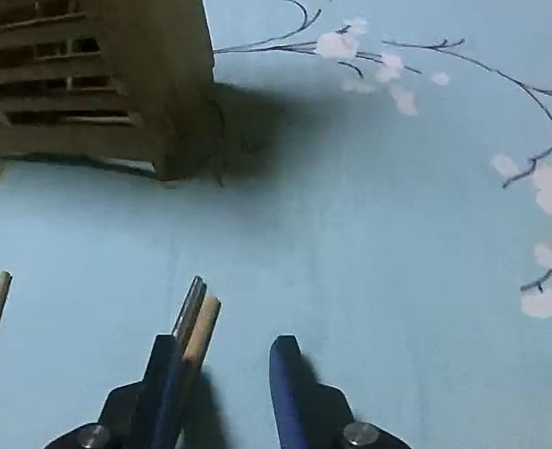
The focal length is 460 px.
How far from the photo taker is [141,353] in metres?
0.13

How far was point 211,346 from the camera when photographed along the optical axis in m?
0.13

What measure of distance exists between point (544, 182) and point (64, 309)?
18.0cm

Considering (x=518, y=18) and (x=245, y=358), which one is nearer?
(x=245, y=358)

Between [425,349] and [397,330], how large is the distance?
0.41 inches

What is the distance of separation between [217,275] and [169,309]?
0.02 meters

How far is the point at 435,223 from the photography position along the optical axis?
14.8 cm

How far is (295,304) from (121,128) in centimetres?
8.8

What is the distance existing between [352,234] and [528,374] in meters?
0.07

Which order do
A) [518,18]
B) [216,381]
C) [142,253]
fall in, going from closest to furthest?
[216,381], [142,253], [518,18]

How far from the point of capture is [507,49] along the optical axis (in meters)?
0.20

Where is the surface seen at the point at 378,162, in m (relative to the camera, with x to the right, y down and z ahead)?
(0.038, -0.023, 0.165)

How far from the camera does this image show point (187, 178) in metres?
0.17

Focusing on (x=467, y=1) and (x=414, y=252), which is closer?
(x=414, y=252)

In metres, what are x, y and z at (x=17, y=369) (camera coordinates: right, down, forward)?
(-0.085, 0.049, 0.130)

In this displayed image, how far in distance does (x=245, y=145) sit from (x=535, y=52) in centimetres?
16.2

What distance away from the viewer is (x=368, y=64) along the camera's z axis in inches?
7.87

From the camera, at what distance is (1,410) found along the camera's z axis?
121 mm

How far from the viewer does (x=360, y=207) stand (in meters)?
0.15

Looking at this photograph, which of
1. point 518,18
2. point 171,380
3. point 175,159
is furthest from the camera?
point 518,18

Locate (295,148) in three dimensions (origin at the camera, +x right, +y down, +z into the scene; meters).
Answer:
(0.008, -0.029, 0.173)

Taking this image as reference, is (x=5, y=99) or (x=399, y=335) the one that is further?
(x=5, y=99)

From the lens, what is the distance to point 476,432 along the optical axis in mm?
108
